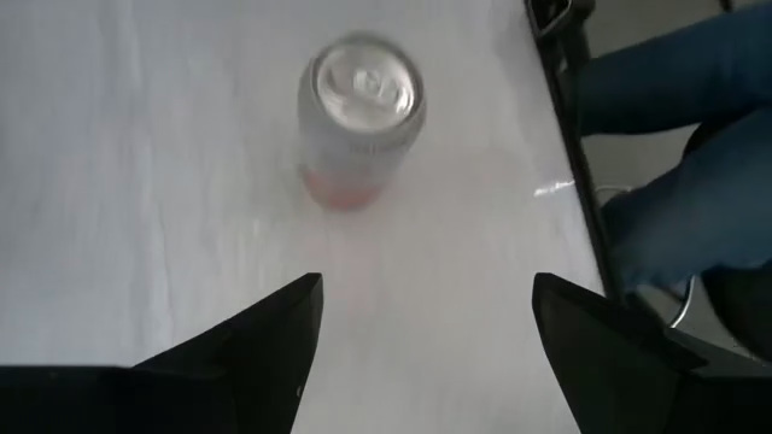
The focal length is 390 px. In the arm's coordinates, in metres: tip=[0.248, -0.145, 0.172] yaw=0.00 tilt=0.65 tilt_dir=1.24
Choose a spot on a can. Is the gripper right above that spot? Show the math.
Can: pixel (360, 94)
Spot straight below the gripper: (344, 310)
Gap right in the picture ≈ -0.012 m (measured in the arm's xy plane; from this camera angle, the point appears right of the landing spot)
Gap up in the picture ≈ 0.092 m
Picture right, in the arm's axes = (cos(yaw), sin(yaw)) = (cos(0.00), sin(0.00)) = (1.000, 0.000)
Picture up, in the arm's axes = (-sin(yaw), cos(yaw)) = (0.000, 1.000)
Move = gap right × picture right + gap up × picture up = -0.012 × (1.000, 0.000) + 0.092 × (0.000, 1.000) = (-0.012, 0.092) m
Target = tip + move = (0.248, -0.145) + (-0.012, 0.092) = (0.236, -0.053) m
Length of the move = √((-0.012)² + 0.092²) = 0.093 m
Lined up (within 0.02 m)? 0.093 ≥ 0.02, so no
